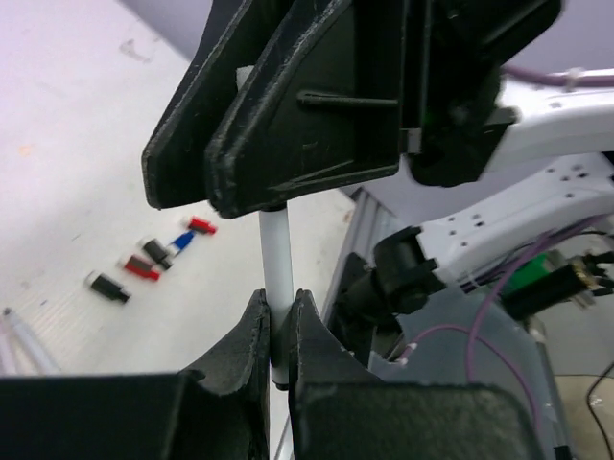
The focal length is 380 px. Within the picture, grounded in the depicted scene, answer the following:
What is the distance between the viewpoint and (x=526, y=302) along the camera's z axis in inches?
33.13

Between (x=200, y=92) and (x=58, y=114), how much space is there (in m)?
0.44

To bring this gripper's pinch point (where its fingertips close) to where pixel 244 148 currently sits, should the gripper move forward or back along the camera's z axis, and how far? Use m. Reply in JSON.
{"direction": "back", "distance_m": 0.072}

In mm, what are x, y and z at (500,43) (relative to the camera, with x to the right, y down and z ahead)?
(102, -104, 202)

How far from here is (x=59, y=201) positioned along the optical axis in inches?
14.23

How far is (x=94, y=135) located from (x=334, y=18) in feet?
1.43

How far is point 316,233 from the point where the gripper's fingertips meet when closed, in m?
0.44

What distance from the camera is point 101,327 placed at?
322 mm

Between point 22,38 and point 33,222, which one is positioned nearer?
point 33,222

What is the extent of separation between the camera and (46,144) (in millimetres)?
387

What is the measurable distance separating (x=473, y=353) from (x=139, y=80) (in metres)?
0.71

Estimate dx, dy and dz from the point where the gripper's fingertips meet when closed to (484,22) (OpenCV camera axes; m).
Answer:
(0.094, -0.130, 0.037)

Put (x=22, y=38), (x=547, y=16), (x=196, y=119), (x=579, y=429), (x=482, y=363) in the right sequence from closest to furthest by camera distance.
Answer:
1. (x=196, y=119)
2. (x=547, y=16)
3. (x=22, y=38)
4. (x=482, y=363)
5. (x=579, y=429)

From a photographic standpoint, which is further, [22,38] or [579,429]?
[579,429]

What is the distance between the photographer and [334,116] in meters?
0.10

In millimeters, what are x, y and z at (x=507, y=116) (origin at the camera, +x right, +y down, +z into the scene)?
(131, -79, 250)

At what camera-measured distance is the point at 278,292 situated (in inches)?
4.70

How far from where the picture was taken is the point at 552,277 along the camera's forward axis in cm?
81.0

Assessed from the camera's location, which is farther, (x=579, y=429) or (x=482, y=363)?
(x=579, y=429)

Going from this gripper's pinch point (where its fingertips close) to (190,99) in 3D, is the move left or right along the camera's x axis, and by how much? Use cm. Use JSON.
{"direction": "left", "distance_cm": 1.8}

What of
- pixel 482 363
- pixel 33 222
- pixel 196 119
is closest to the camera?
pixel 196 119

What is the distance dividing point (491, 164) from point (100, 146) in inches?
16.18

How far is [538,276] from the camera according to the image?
86.4cm

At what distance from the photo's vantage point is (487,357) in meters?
0.69

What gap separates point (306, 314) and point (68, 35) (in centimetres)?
58.3

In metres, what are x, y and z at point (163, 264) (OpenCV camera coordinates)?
(-0.156, 0.032, 0.388)

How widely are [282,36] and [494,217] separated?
37.3 centimetres
